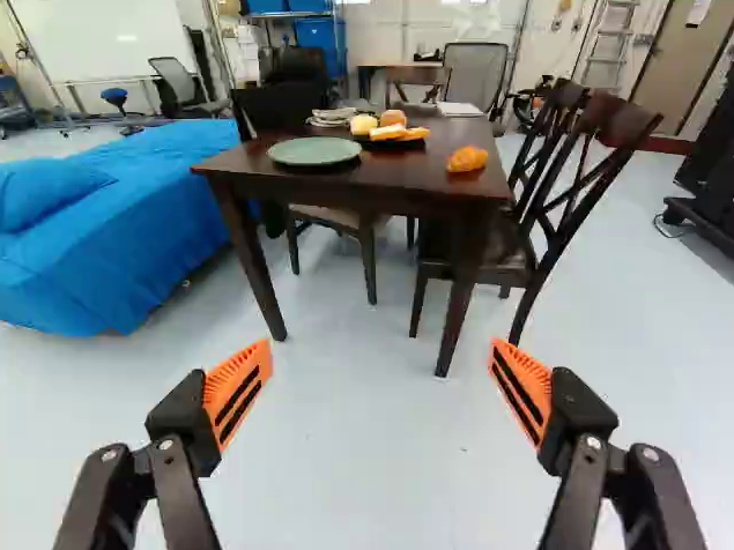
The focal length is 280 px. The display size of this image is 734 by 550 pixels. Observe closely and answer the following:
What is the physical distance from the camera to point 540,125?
1.27 metres

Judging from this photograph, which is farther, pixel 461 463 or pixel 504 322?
pixel 504 322

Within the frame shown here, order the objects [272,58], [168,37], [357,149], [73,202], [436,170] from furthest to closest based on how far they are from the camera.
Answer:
1. [168,37]
2. [272,58]
3. [73,202]
4. [357,149]
5. [436,170]

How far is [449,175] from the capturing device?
672 millimetres

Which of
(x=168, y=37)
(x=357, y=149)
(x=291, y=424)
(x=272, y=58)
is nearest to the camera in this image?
(x=357, y=149)

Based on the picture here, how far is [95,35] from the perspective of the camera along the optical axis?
3585 mm

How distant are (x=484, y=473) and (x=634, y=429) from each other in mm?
574

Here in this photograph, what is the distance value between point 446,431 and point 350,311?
0.67 meters

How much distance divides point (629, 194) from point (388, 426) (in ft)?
9.88

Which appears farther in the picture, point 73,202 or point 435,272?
point 73,202

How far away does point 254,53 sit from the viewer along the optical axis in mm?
3544

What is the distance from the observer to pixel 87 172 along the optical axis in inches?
44.58

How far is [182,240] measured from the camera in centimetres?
133.2

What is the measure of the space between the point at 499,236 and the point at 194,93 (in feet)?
14.14

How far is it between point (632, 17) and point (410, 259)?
498.5 cm

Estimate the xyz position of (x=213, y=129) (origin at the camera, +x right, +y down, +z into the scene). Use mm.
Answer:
(-1023, -964, 1889)

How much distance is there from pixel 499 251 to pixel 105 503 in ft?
3.52

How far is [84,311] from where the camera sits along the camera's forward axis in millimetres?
1011

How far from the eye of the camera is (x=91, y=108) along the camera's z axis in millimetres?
4193

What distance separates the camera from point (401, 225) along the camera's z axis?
6.489 feet

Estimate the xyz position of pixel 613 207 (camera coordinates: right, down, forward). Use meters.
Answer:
(2.031, -0.559, 2.162)

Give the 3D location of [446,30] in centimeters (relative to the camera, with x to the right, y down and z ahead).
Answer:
(101.9, -312.4, 352.4)

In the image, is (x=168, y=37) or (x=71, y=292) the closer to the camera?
(x=71, y=292)
